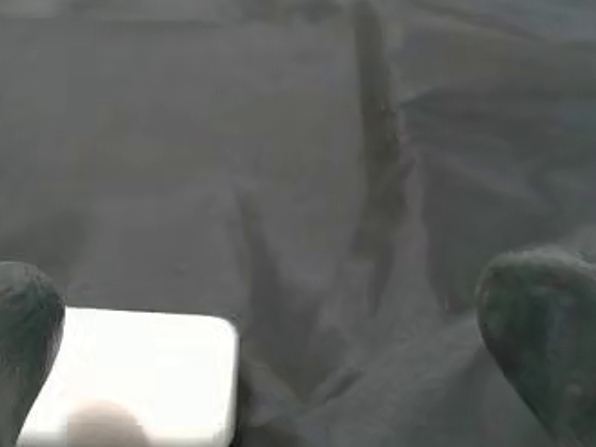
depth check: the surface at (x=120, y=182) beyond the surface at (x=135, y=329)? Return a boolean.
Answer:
true
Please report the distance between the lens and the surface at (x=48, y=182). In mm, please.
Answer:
230
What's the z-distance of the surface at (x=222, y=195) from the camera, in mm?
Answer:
228
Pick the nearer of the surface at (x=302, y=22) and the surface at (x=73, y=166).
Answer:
surface at (x=73, y=166)
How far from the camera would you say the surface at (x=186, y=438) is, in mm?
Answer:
138
